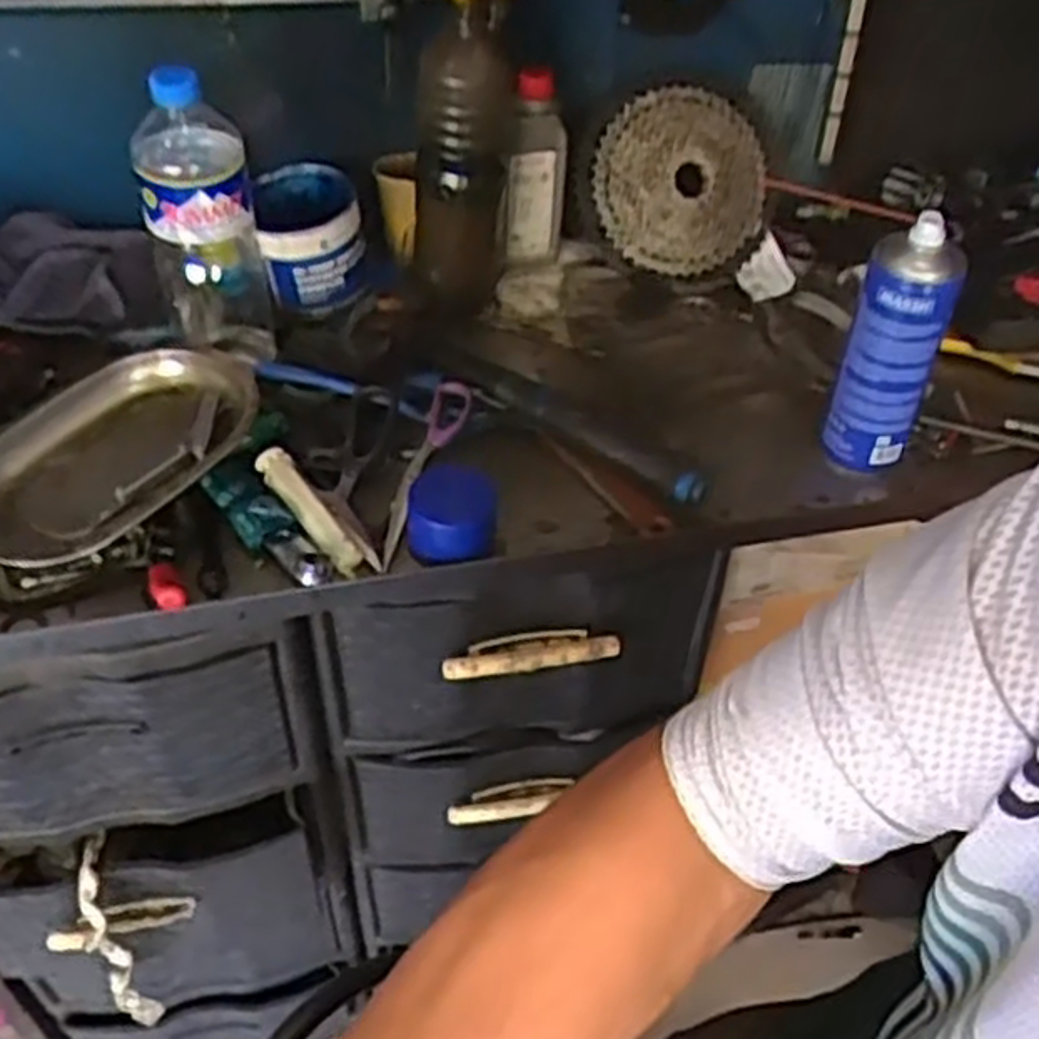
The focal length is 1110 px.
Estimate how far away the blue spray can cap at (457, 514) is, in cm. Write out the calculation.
Opposite edges: (450, 463), (450, 564)
Actual span ≈ 7.1 cm
Apparent span = 564 − 463 = 101 px
Distance = focal length × actual span / apparent span = 1110 × 7.1 / 101 = 78.0 cm
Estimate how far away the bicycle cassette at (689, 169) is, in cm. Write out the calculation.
Opposite edges: (678, 84), (678, 277)
Actual span ≈ 17.9 cm
Apparent span = 277 − 84 = 193 px
Distance = focal length × actual span / apparent span = 1110 × 17.9 / 193 = 102.9 cm
